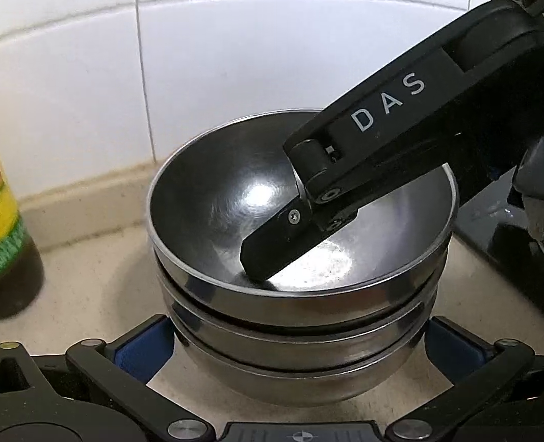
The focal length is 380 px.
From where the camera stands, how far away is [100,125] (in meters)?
0.250

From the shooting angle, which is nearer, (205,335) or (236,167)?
(205,335)

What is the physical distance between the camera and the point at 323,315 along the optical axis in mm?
96

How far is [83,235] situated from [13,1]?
0.183m

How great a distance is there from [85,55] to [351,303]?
234 millimetres

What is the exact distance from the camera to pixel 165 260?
110mm

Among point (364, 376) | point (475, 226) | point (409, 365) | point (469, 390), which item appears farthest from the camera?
point (475, 226)

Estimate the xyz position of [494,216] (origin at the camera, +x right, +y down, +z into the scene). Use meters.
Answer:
(0.192, -0.005, 0.290)

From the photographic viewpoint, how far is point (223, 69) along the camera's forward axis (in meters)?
0.268

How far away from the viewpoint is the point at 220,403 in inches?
6.75

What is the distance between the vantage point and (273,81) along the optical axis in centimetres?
29.1

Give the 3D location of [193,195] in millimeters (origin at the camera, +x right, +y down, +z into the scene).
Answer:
(-33, -11, 157)

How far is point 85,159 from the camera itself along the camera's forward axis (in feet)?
0.848

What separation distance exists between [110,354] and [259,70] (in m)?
0.242

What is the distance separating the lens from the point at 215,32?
0.250 meters

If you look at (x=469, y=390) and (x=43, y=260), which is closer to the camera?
(x=469, y=390)

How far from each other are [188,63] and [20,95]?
12.5cm

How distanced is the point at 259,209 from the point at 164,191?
4.9cm

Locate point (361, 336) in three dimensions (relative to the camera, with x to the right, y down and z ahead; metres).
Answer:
(0.025, 0.032, 0.101)

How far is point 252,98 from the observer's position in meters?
0.292

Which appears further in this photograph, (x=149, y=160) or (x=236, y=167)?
(x=149, y=160)

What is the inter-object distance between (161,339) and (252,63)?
22.2 cm

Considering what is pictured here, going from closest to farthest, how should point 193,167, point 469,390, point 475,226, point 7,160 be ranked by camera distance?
point 469,390 → point 193,167 → point 7,160 → point 475,226
